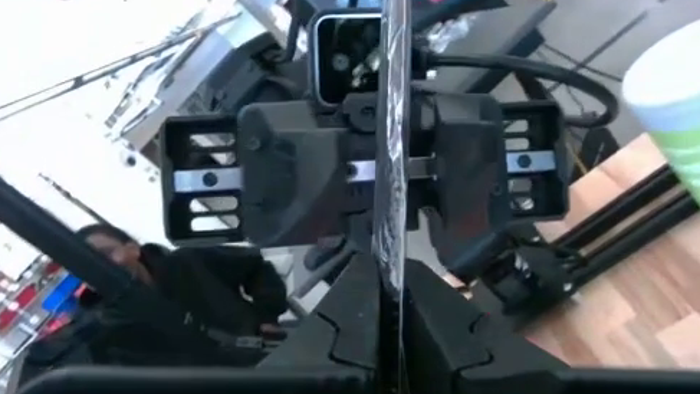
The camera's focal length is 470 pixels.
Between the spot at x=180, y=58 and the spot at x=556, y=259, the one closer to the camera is the spot at x=556, y=259.
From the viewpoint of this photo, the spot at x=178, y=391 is 3.5 centimeters away.
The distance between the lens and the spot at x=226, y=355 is 61.7 centimeters.
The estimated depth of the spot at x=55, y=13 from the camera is 345.5 centimeters.
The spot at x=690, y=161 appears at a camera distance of 38.6 centimeters.
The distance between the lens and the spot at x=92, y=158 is 361.5 centimeters.
